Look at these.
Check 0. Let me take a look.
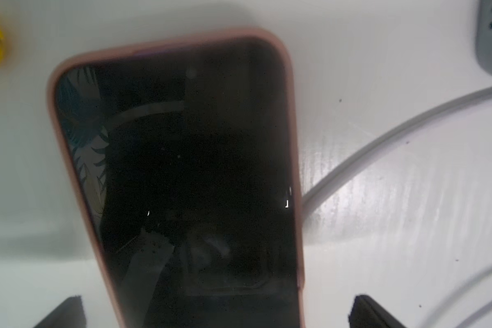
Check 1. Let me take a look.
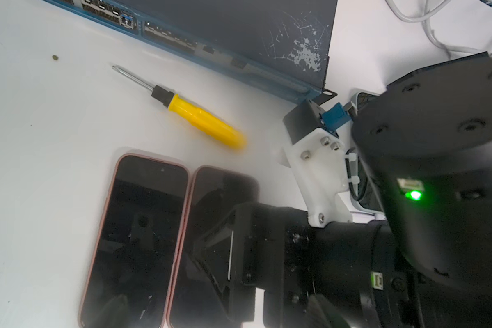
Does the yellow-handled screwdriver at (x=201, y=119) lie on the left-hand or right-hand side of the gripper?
In the photo, the yellow-handled screwdriver at (x=201, y=119) is found to the left of the gripper.
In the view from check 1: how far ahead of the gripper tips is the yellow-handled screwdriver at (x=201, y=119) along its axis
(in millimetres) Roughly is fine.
Moving straight along its axis, the tool tip reaches the level of the yellow-handled screwdriver at (x=201, y=119) after 213mm.
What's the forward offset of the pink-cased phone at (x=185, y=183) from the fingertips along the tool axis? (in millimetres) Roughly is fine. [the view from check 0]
Depth-wise, along the approach, the pink-cased phone at (x=185, y=183) lies in front of the fingers by 17mm.
